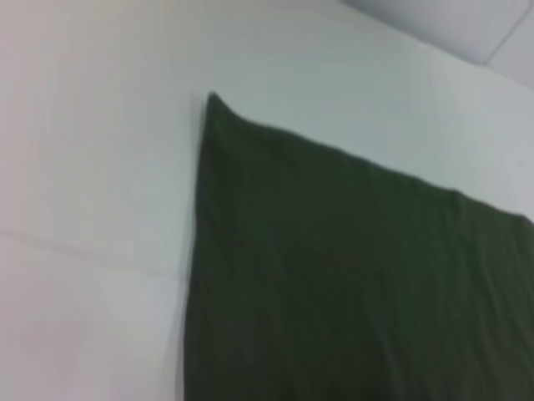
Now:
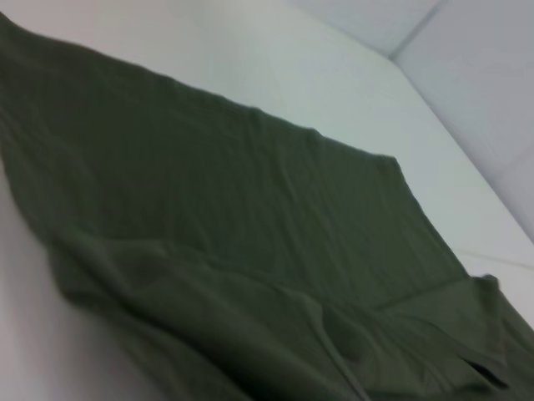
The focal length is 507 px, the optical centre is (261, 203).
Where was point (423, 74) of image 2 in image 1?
out of view
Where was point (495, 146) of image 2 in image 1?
out of view
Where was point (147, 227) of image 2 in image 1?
[347, 388]
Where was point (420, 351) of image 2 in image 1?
out of view
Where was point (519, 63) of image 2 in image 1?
out of view
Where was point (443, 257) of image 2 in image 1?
out of view
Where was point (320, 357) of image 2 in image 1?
out of view
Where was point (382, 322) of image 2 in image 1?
out of view
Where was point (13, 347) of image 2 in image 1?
out of view
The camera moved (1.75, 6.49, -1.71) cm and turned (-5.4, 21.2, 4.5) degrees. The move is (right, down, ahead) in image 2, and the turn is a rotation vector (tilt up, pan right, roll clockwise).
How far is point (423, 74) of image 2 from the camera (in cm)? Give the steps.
Same point in image 1: out of view, so can't triangulate
Depth by eye ≈ 108.6 cm
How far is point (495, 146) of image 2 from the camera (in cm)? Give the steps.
Same point in image 1: out of view, so can't triangulate
Depth by eye ≈ 94.9 cm
